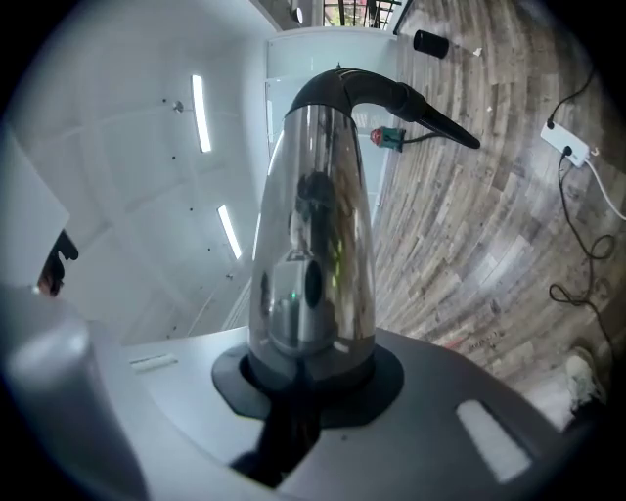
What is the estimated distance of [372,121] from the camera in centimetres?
208.4

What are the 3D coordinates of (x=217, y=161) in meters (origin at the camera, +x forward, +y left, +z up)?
(2.802, 2.204, 1.898)

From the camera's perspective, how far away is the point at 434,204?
1.070m

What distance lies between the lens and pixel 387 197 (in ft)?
7.948

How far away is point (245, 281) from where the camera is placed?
3758 mm

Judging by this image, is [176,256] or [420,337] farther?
[176,256]

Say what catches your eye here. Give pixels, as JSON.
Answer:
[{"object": "wand", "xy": [314, 245]}]

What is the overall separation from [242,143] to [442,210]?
3.612m

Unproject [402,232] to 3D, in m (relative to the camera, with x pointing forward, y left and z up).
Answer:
(1.732, -1.139, 0.154)

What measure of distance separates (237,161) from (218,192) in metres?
0.834

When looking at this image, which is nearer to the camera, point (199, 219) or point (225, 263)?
point (199, 219)

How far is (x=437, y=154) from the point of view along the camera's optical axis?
968 mm

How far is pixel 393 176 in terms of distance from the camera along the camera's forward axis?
214.0cm

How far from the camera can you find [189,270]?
2.586 m

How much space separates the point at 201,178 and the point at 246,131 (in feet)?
4.479

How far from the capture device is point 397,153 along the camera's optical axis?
1943 mm

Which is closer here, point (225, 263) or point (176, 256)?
point (176, 256)

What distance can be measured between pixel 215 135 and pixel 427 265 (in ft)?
14.033
